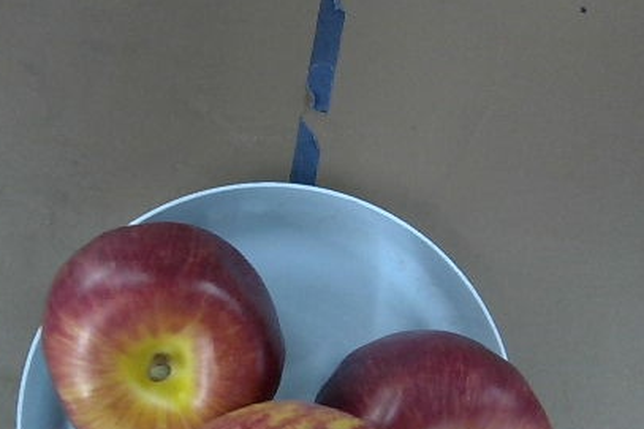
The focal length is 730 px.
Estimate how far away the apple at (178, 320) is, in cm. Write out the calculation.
Physical size ≈ 6.9 cm
Opposite edges: (55, 390), (259, 274)
Size in pixels = √((259 - 55)² + (390 - 274)²) = 235 px
Depth = focal length · physical size / size in pixels = 730 · 6.9 / 235 = 21.4 cm
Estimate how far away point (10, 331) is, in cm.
27.9
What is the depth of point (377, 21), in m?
0.273
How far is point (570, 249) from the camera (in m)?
0.282
